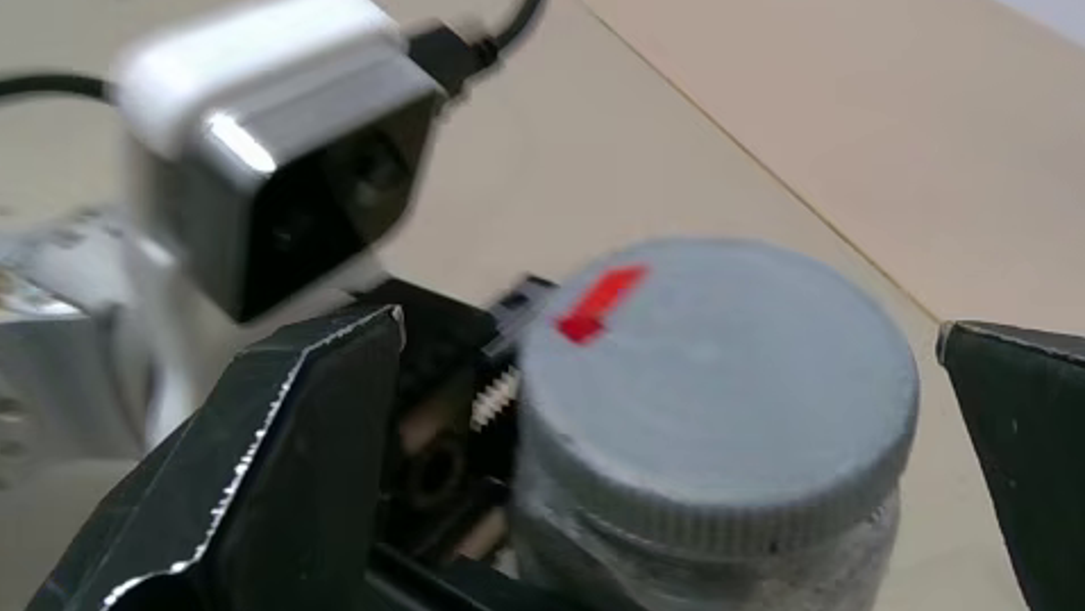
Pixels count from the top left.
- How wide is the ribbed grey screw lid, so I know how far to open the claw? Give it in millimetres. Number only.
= 48
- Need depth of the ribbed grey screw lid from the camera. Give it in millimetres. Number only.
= 108
